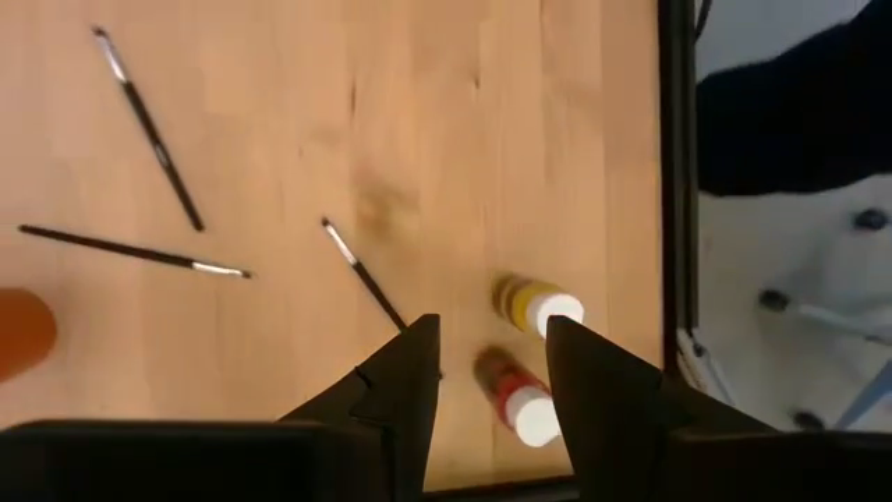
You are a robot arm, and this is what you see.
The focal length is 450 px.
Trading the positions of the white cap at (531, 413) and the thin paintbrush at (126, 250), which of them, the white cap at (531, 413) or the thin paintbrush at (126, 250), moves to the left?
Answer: The white cap.
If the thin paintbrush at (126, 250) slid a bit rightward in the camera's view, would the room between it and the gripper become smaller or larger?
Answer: Smaller.
